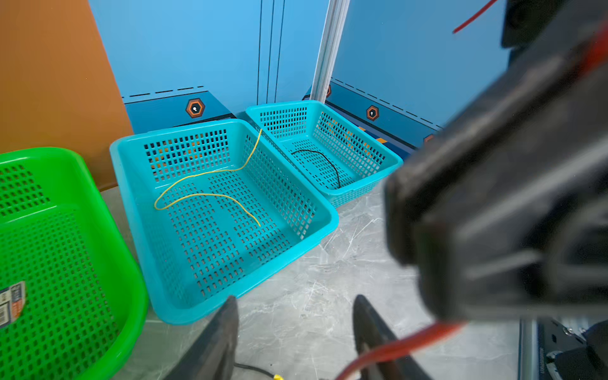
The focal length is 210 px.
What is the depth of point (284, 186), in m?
0.422
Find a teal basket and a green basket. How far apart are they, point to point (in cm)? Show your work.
Teal basket: at (207, 254), depth: about 36.5 cm
Green basket: at (72, 335), depth: about 25.9 cm
Difference across the image: about 13.5 cm
Depth difference = 36.5 - 25.9 = 10.6 cm
Total distance = sqrt(difference across the image^2 + depth difference^2) = sqrt(13.5^2 + 10.6^2) = 17.2 cm
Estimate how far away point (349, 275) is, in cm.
38.4
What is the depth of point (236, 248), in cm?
38.1
